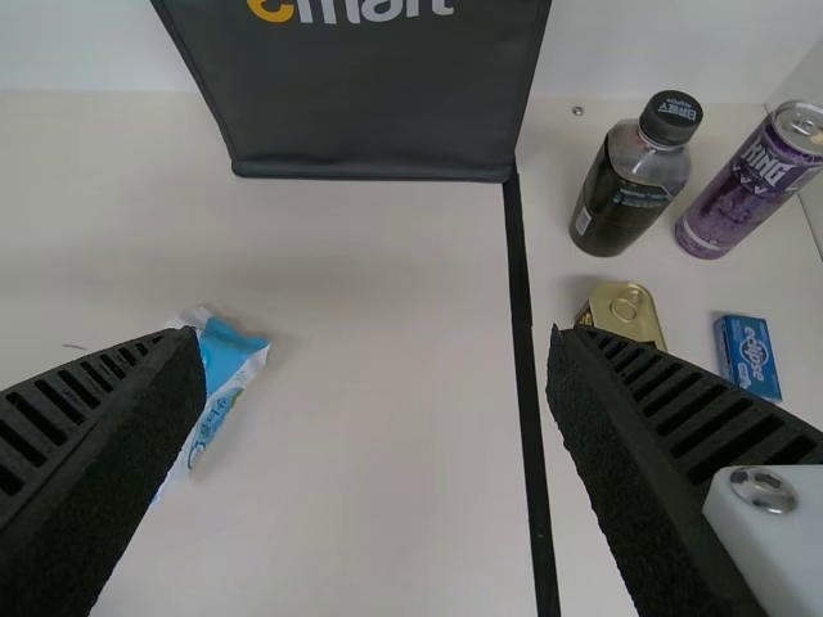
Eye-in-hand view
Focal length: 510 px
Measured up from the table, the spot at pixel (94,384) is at 35 centimetres.
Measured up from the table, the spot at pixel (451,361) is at 0 centimetres.
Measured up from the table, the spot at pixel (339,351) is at 0 centimetres.
